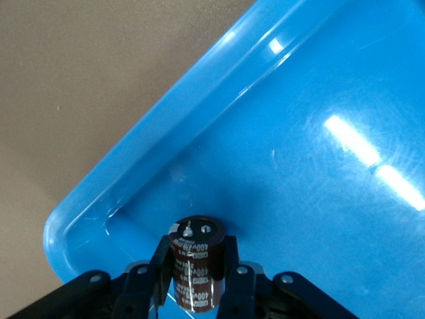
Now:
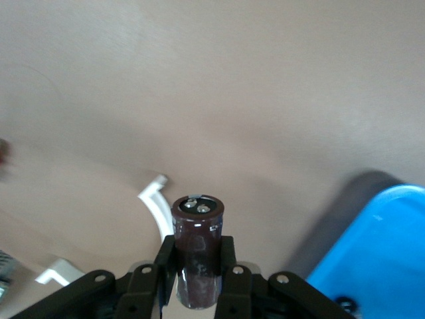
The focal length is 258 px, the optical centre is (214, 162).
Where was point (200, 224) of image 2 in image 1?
moved
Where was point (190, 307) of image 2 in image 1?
moved
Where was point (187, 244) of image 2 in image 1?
moved
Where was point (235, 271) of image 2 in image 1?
on the gripper
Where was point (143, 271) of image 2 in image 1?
on the gripper
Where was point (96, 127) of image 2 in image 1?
out of view
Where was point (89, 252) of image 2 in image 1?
out of view
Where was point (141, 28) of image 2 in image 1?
out of view
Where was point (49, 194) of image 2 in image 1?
out of view
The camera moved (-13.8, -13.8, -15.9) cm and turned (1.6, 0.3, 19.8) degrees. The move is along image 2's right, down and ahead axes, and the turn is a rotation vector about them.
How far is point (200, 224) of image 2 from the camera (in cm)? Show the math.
Same point in image 1: it moved, so can't triangulate
Depth ~ 13.4 cm
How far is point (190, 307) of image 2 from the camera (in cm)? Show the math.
Same point in image 1: it moved, so can't triangulate
Depth ~ 15.0 cm
